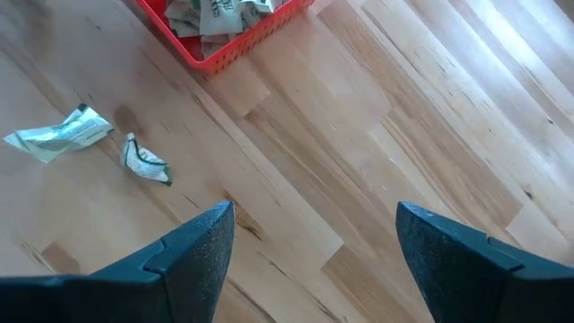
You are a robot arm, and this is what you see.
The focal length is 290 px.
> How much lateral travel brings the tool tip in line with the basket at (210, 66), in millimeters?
Left 73 millimeters
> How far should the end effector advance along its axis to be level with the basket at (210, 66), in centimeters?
13.9 centimeters
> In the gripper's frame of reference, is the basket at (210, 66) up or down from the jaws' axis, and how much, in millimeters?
Up 46 millimeters
